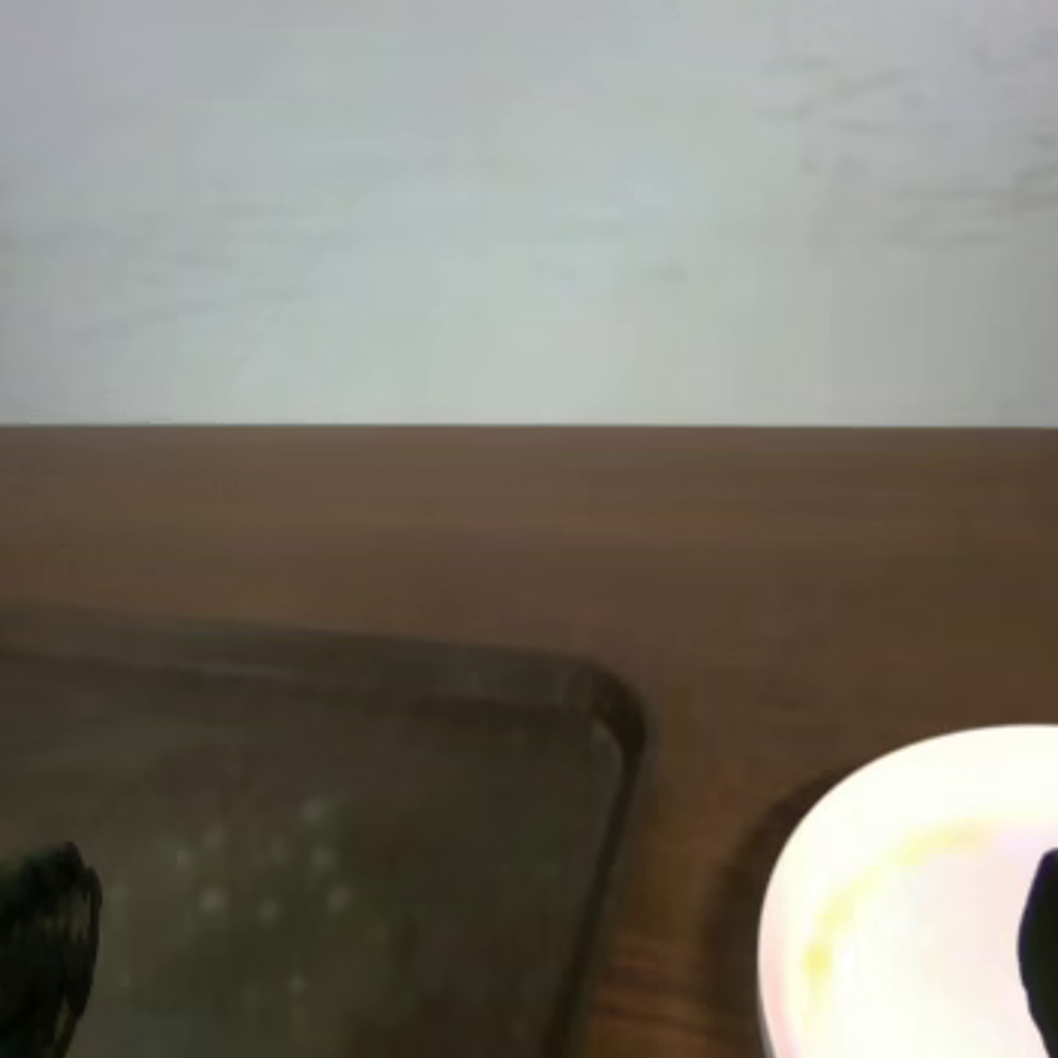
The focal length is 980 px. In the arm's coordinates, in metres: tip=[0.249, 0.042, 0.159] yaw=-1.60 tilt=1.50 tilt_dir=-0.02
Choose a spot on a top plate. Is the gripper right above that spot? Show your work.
Top plate: pixel (939, 918)
Going straight down, the gripper lands: below the picture
Gap right in the picture ≈ 0.098 m
Gap up in the picture ≈ 0.130 m
Picture right, in the arm's axes = (cos(yaw), sin(yaw)) = (cos(-1.60), sin(-1.60)) = (-0.029, -1.000)
Picture up, in the arm's axes = (-sin(yaw), cos(yaw)) = (1.000, -0.029)
Move = gap right · picture right + gap up · picture up = 0.098 · (-0.029, -1.000) + 0.130 · (1.000, -0.029) = (0.127, -0.102) m
New position = tip + move = (0.249, 0.042) + (0.127, -0.102) = (0.376, -0.060) m
Length of the move = √(0.127² + (-0.102)²) = 0.163 m
Lined up (within 0.02 m)? 0.163 ≥ 0.02, so no
